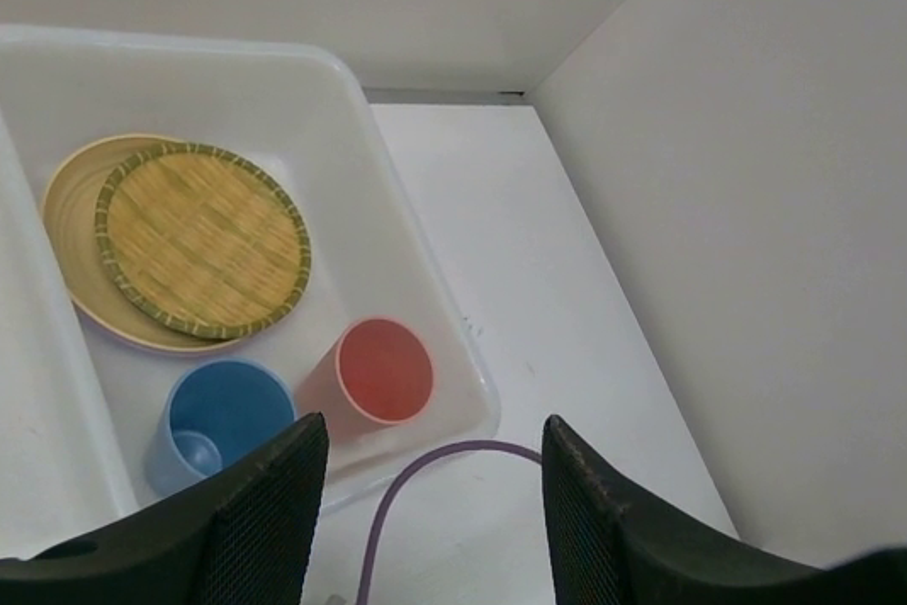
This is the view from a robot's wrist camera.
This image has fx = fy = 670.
Distance, please: fingertips to the pink-red cup. [cm]
Answer: About 39.8 cm.
